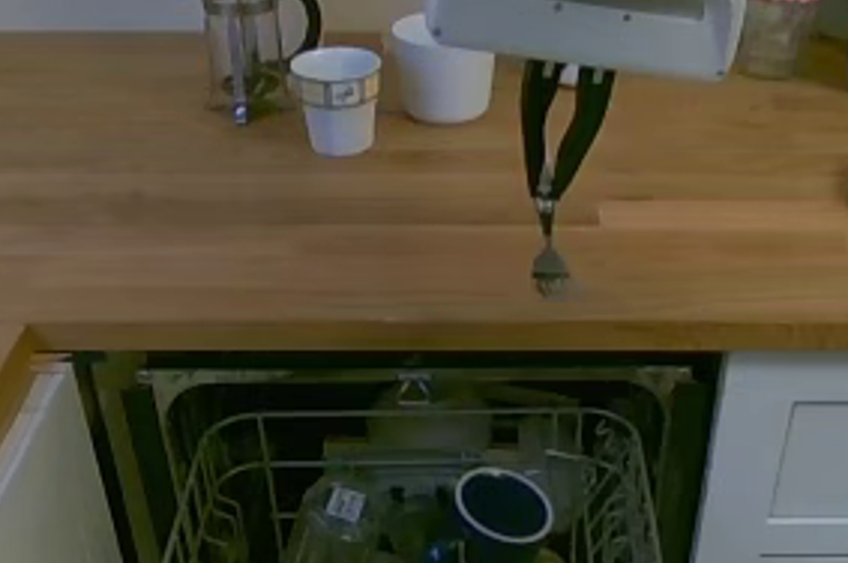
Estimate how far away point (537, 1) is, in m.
0.732
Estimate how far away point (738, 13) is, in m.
0.742
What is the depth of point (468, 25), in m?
0.737
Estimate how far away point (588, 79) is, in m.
0.773
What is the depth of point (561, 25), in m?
0.742
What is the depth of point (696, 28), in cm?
75.1
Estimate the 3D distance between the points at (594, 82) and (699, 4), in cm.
8.0
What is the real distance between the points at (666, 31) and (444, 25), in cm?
14.1
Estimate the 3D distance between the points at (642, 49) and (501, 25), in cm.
9.2
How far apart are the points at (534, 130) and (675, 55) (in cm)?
10.2
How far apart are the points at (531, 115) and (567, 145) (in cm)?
3.4
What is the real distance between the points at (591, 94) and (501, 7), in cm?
8.6
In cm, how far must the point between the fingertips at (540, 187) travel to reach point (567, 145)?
4.0
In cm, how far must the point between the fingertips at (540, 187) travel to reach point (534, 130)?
4.9
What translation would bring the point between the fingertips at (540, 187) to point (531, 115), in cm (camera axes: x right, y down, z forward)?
-0.9, -3.8, -4.5
